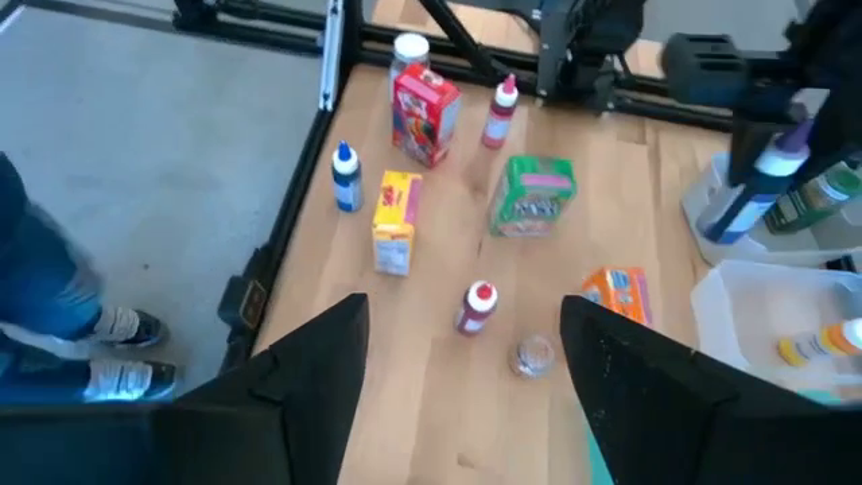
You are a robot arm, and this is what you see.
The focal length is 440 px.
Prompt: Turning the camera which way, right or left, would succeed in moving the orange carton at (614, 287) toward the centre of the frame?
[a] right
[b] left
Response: [a]

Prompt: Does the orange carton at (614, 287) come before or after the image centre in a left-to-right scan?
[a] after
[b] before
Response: [a]

